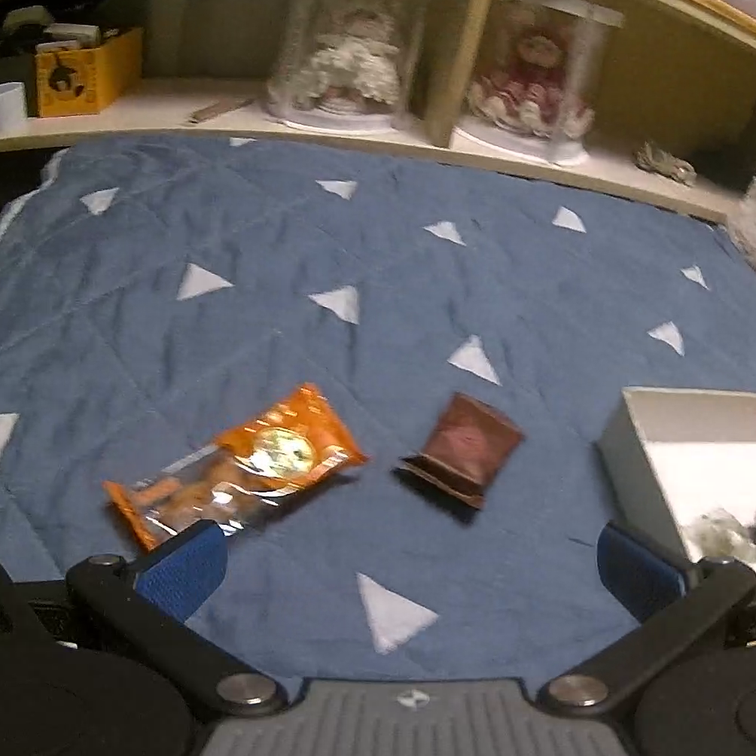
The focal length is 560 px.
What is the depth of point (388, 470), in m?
0.321
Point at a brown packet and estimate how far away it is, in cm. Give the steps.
Pixel: (461, 459)
Edge pixels: (432, 429), (500, 470)
Size in pixels = √((500 − 432)² + (470 − 429)²) = 79 px
Actual size ≈ 4.7 cm
Distance from the camera = focal length × actual size / size in pixels = 560 × 4.7 / 79 = 33.3 cm
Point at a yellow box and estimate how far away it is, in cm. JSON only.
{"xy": [86, 70], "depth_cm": 50.6}
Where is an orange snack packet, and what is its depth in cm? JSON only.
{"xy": [233, 474], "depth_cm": 26.5}
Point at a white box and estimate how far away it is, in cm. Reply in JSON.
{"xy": [631, 439], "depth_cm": 33.7}
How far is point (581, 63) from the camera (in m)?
0.554
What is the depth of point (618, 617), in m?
0.290
